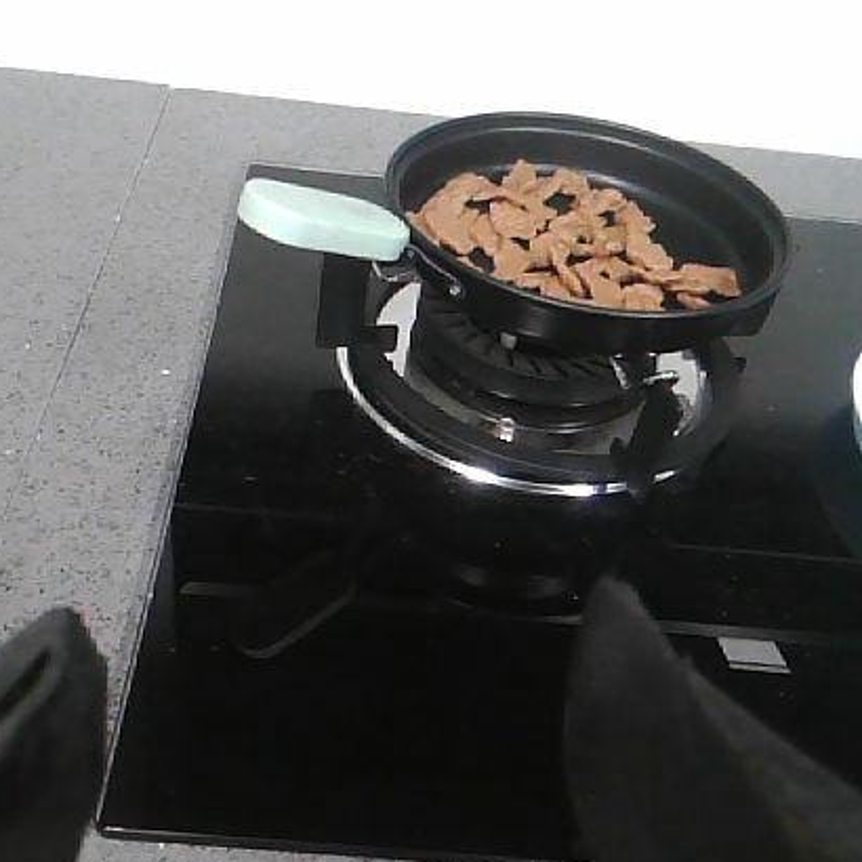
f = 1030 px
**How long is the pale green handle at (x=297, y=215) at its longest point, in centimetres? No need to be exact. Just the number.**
6

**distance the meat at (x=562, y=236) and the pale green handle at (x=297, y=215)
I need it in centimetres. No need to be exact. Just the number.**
15

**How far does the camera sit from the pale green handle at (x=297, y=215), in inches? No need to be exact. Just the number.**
13

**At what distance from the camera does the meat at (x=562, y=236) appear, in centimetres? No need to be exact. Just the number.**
43

